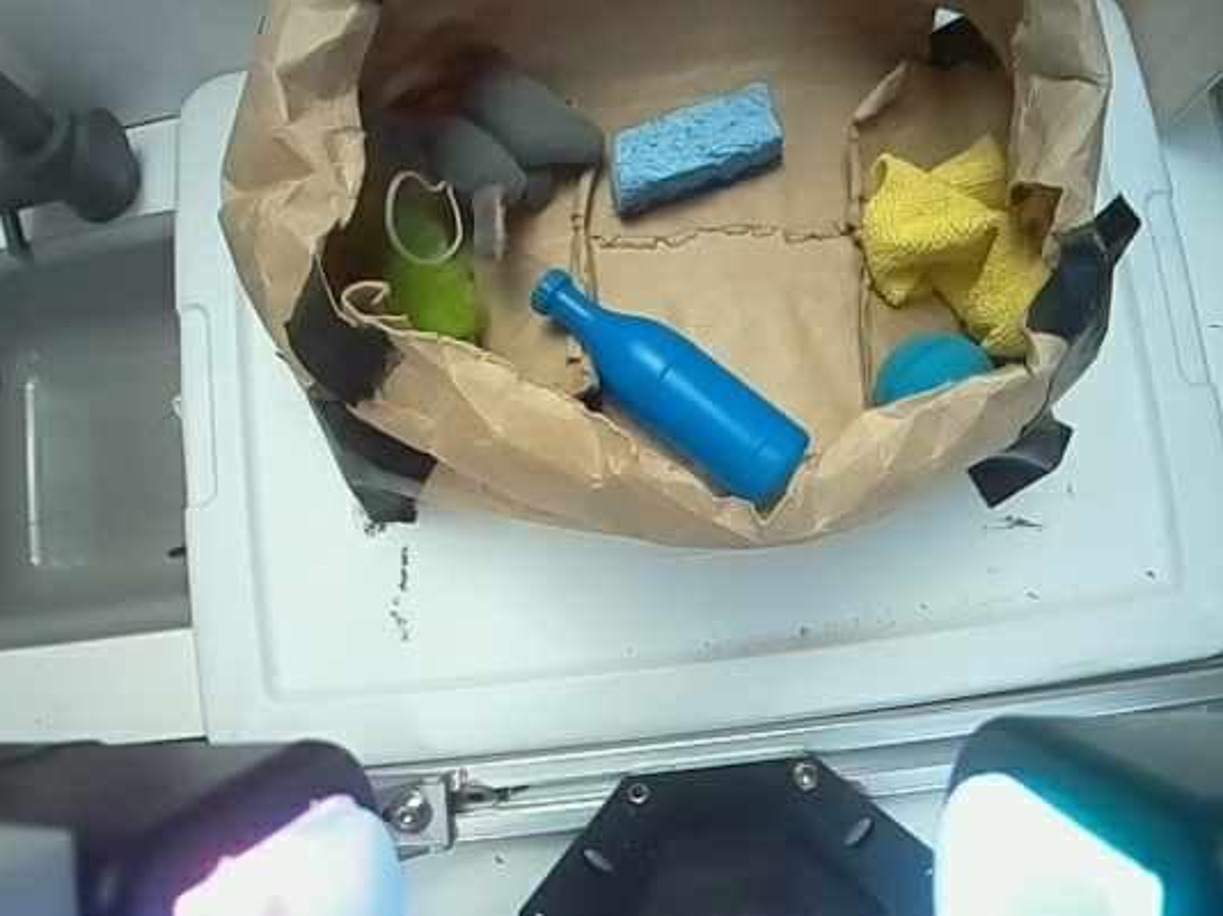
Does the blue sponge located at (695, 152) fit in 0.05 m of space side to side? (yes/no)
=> Yes.
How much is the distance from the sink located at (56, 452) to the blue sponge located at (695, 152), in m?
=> 0.299
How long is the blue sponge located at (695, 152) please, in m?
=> 0.067
